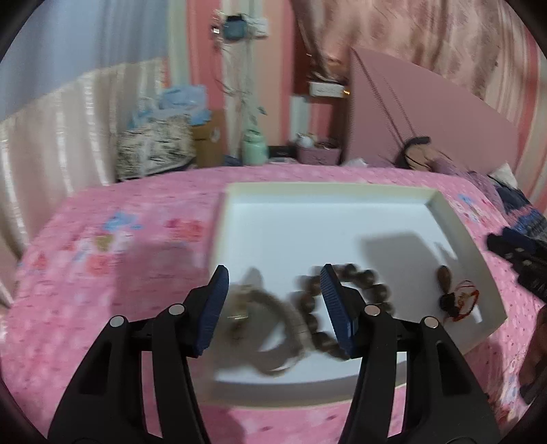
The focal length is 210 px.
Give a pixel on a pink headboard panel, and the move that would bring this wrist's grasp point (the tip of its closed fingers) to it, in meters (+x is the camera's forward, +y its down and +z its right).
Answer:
(427, 115), offset (0.621, -0.543, 0.770)

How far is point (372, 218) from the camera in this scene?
0.263 m

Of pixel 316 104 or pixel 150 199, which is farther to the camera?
pixel 316 104

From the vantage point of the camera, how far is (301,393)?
12.1cm

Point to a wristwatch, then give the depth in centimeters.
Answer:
(273, 307), 16.6 centimeters

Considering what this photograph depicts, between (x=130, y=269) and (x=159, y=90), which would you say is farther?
(x=159, y=90)

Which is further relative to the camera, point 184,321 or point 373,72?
point 373,72

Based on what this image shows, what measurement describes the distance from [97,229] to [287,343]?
11.22 inches

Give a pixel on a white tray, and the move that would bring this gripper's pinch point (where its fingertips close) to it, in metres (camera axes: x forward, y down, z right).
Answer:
(328, 198), offset (0.145, -0.061, 0.074)

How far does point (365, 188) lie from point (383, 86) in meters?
0.750

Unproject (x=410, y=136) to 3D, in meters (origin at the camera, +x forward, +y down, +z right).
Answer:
(0.809, -0.394, 0.666)

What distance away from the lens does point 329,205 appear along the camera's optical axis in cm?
27.9

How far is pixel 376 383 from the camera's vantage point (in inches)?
1.54

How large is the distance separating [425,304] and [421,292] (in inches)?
0.63

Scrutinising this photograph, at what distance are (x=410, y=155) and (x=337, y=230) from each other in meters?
0.839

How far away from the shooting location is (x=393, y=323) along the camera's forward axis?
0.205 ft

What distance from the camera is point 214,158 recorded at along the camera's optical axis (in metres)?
0.798

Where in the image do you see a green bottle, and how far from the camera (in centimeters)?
(254,148), 89.2 centimeters

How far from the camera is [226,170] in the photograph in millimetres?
336

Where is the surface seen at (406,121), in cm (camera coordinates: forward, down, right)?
(76.9, -45.1, 62.5)

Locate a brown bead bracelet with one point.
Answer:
[379,291]

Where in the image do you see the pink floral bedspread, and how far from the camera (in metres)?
(102, 256), 0.199 metres

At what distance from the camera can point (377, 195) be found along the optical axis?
0.274 m
